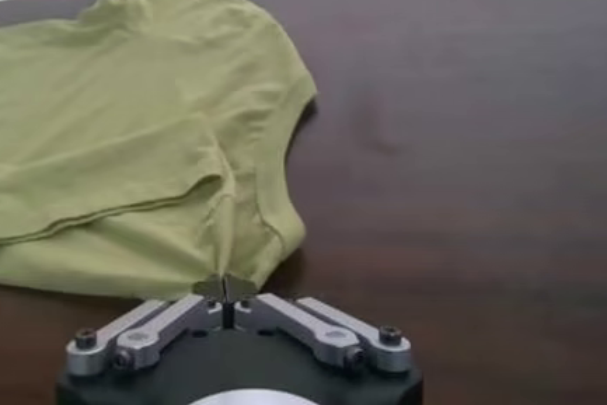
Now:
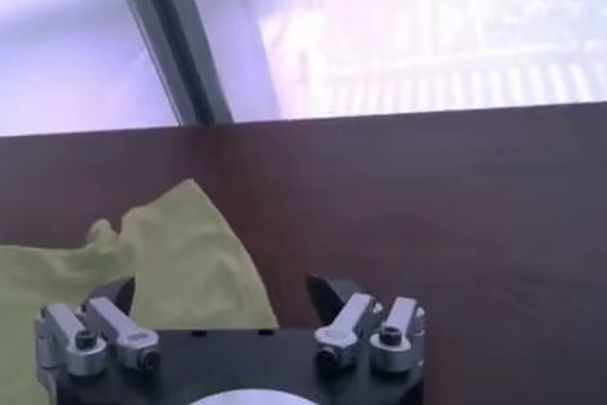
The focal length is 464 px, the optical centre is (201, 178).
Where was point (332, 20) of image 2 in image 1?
out of view
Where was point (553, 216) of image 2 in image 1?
out of view
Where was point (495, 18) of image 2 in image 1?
out of view
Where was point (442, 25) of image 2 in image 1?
out of view
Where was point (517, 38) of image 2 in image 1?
out of view
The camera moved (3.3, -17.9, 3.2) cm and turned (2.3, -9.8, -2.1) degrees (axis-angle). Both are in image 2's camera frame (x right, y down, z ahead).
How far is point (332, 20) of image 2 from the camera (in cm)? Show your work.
In image 1: out of view, so can't triangulate
Estimated depth ≈ 64.9 cm
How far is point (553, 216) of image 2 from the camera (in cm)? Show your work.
In image 1: out of view, so can't triangulate
Estimated depth ≈ 36.5 cm
